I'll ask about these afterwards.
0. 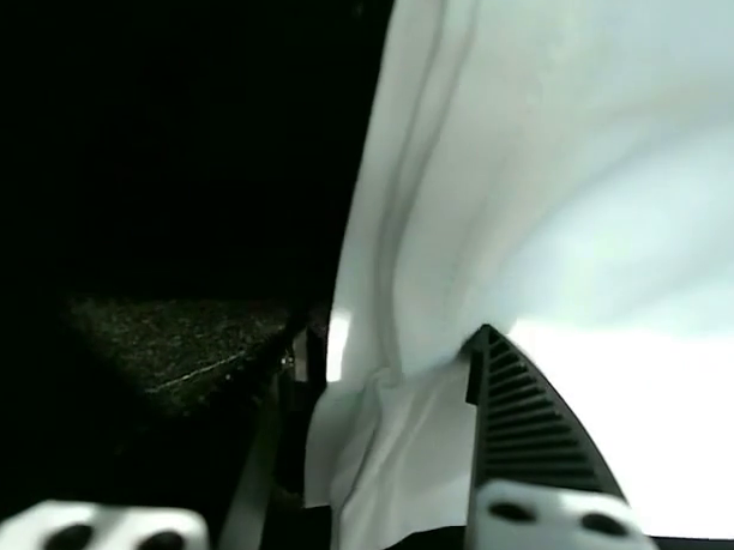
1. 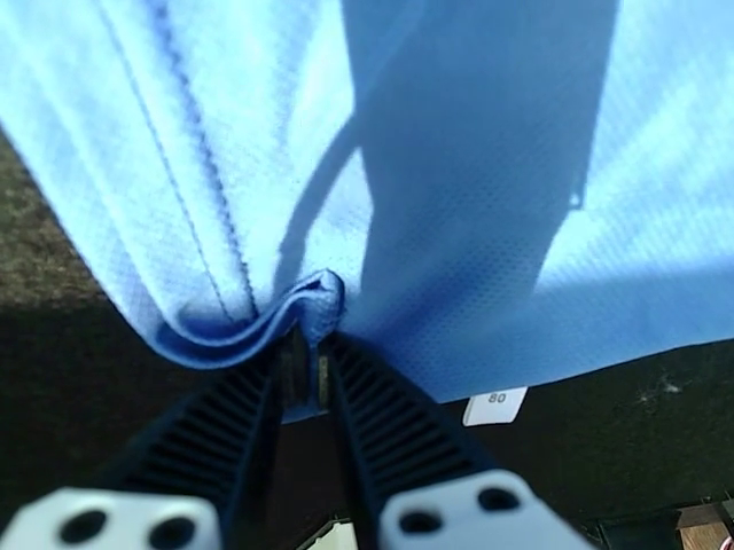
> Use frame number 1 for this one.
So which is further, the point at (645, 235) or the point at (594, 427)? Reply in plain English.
Farther: the point at (594, 427)
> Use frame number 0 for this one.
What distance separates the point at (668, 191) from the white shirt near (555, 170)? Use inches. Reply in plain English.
approx 1.2 inches
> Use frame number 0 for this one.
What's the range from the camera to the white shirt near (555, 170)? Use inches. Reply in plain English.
The depth is 5.5 inches.
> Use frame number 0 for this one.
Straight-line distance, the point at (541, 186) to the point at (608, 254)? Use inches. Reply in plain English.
Roughly 1.1 inches.
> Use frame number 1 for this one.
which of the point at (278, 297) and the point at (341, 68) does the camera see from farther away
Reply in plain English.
the point at (278, 297)
